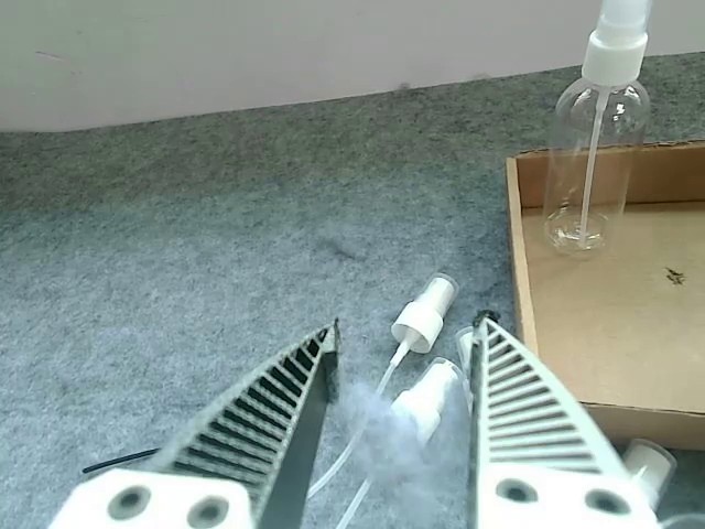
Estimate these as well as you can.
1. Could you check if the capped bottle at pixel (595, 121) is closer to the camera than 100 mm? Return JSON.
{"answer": false}
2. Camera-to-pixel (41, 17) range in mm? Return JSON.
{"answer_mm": 413}
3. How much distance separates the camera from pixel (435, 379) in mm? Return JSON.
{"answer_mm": 235}
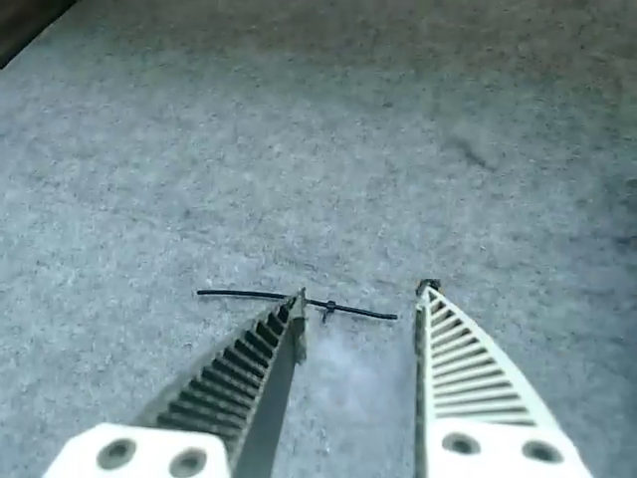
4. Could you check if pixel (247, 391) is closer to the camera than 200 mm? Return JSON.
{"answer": true}
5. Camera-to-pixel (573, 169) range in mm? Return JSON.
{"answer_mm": 263}
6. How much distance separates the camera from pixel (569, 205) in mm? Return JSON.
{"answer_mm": 251}
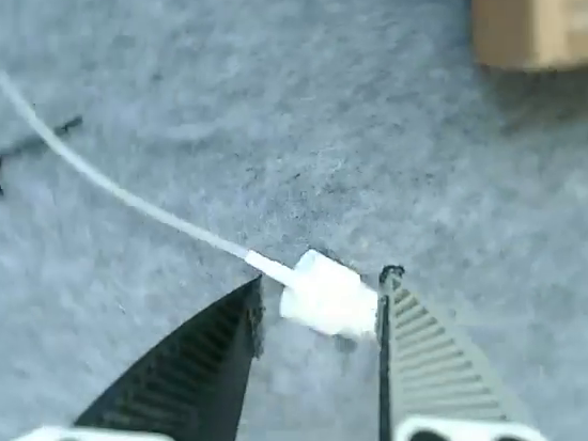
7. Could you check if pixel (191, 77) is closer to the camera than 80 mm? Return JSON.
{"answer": false}
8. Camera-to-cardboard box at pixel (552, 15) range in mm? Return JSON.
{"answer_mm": 98}
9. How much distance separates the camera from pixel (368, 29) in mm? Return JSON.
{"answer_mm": 131}
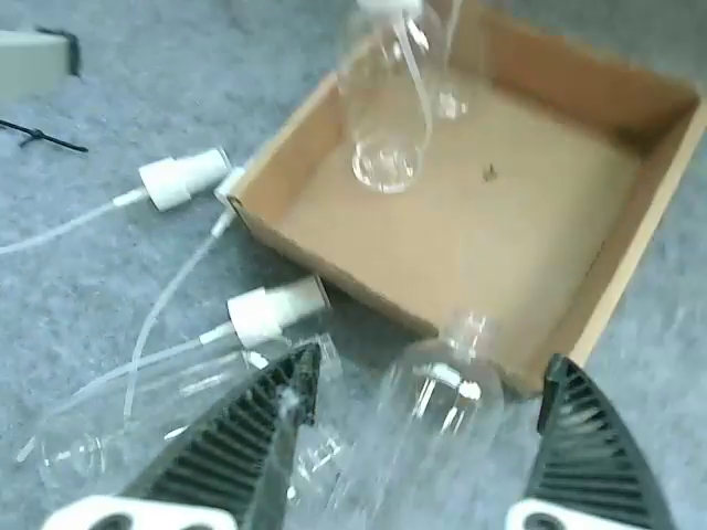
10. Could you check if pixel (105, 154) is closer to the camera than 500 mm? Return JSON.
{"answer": true}
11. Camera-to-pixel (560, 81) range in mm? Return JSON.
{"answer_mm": 251}
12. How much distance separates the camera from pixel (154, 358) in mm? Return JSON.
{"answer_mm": 224}
